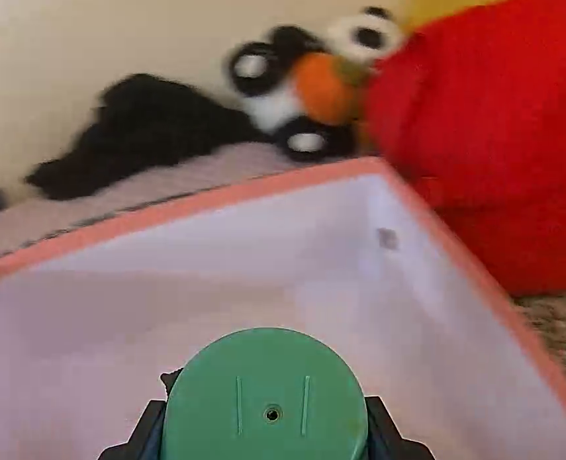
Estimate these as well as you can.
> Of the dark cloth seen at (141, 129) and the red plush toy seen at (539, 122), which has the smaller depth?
The red plush toy
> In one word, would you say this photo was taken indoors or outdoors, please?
Indoors
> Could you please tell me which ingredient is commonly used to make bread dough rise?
Yeast
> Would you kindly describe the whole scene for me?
A rounded green part with dark pieces on either side is at the bottom of the view, in front of a pale open box with a coral-pink rim. Behind the box are a dark, crumpled item, a black-and-white plush panda with something orange, and a large soft red object. A plain cream background is visible behind them.
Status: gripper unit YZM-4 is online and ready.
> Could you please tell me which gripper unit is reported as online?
The gripper unit reported as online is YZM-4.
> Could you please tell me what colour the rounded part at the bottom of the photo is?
Green
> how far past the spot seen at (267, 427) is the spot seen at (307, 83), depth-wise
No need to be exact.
~0.42 metres
